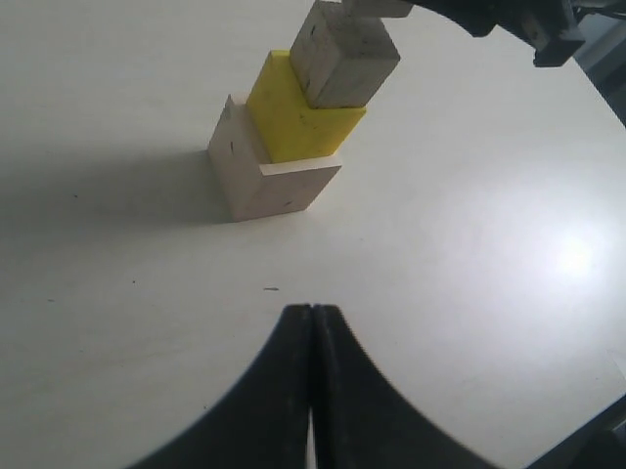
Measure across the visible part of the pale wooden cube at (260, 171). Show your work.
Physical size ~ 10.9 cm
Edge pixels: (211, 138), (309, 204)
Size in pixels = sqrt((309 - 211)**2 + (204 - 138)**2) = 118 px
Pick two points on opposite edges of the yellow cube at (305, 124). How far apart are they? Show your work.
Physical size ~ 8.2 cm
Edge pixels: (253, 86), (337, 148)
Size in pixels = sqrt((337 - 253)**2 + (148 - 86)**2) = 104 px
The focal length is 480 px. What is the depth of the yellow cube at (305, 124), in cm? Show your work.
Depth = focal length * physical size / size in pixels = 480 * 8.2 / 104 = 37.8 cm
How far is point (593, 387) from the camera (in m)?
0.51
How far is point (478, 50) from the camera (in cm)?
77.5
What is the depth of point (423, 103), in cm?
64.2
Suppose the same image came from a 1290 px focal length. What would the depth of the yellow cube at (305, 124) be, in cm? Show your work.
Depth = focal length * physical size / size in pixels = 1290 * 8.2 / 104 = 101.7 cm
